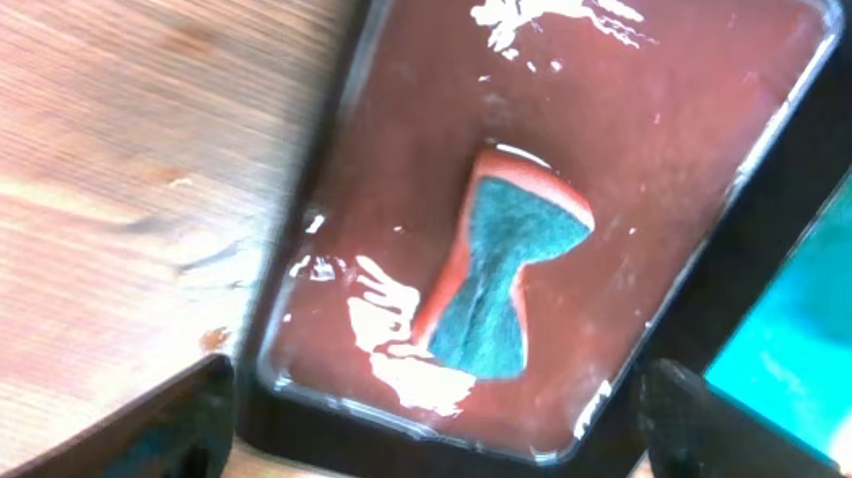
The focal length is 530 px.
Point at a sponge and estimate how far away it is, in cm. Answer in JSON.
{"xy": [527, 218], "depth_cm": 20.3}
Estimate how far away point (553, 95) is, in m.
0.214
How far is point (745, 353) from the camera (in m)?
0.261
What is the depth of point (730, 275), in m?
0.228
